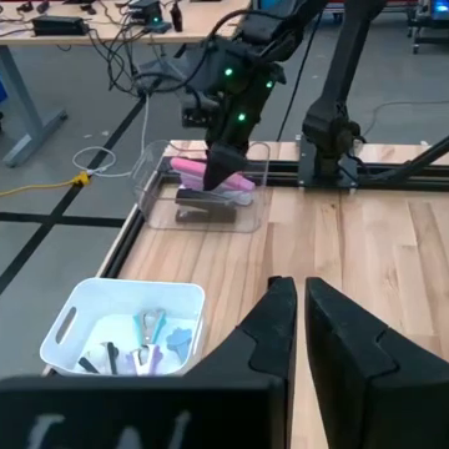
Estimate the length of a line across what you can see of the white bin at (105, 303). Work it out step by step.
Physical size ≈ 11.1 cm
Edge pixels: (122, 281), (122, 357)
Apparent size = 357 − 281 = 76 px
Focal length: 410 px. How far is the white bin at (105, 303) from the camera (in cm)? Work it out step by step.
Distance from the camera = focal length × physical size / apparent size = 410 × 11.1 / 76 = 59.9 cm
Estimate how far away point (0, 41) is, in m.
2.03
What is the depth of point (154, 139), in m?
2.80
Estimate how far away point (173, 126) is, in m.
2.92
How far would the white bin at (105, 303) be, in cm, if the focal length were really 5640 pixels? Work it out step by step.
Distance from the camera = focal length × physical size / apparent size = 5640 × 11.1 / 76 = 823.7 cm
